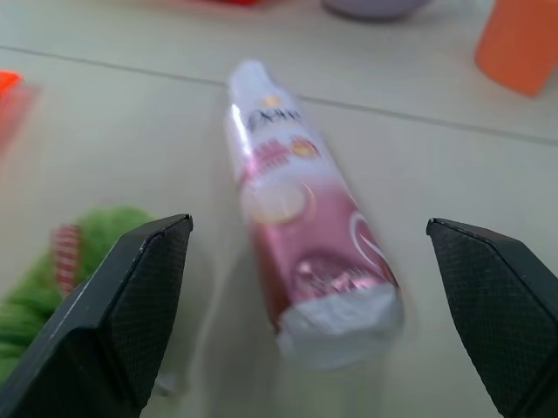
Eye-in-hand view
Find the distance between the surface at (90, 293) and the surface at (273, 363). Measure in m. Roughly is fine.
Best guess: 0.07 m.

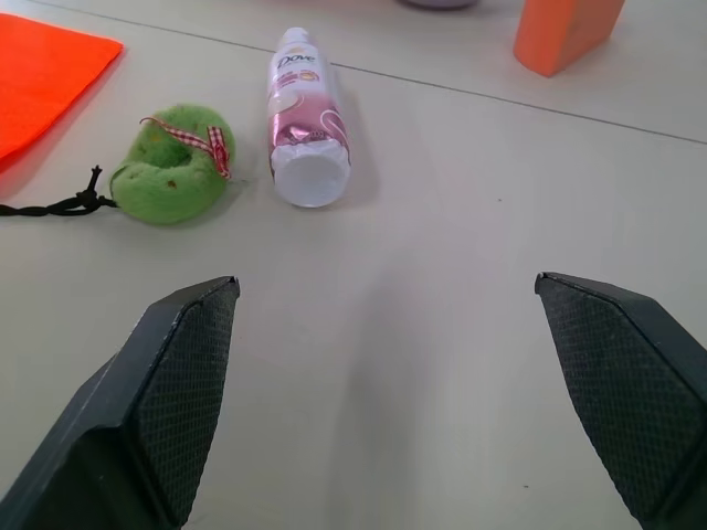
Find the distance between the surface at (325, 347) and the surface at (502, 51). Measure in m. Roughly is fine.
Best guess: 0.29 m.

